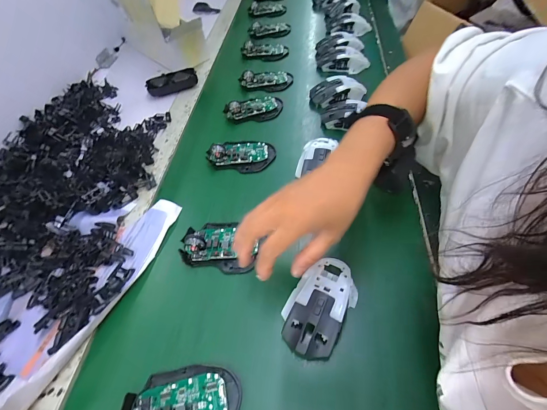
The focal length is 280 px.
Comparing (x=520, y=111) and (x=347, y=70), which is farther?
(x=347, y=70)

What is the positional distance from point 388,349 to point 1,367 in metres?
0.45

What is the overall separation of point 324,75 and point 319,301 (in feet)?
1.73

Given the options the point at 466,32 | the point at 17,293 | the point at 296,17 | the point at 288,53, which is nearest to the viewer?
the point at 466,32

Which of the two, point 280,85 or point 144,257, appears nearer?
point 144,257

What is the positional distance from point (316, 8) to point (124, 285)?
3.117ft

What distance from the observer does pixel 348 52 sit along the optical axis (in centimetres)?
63.3

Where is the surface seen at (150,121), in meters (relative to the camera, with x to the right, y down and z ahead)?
(-0.239, -0.162, 0.544)

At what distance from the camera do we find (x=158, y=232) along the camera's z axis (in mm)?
406

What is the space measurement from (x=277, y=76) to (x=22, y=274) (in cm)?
56.5

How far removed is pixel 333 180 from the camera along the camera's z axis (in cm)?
26.5

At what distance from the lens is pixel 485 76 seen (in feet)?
0.85

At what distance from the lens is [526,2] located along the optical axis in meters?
0.51

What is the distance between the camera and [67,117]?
541 millimetres

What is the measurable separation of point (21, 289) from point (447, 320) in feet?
1.61

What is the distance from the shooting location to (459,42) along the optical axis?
310 mm

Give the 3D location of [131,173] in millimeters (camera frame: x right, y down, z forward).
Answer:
(-234, -53, 462)

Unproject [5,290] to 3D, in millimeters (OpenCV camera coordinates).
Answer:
(-347, 111, 362)

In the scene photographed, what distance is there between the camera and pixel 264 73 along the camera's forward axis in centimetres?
63.2

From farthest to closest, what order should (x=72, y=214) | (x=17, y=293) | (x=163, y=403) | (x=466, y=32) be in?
(x=72, y=214) → (x=17, y=293) → (x=466, y=32) → (x=163, y=403)

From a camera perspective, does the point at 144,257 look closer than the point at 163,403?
No

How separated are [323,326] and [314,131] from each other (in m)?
0.34

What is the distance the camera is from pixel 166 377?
0.29 m
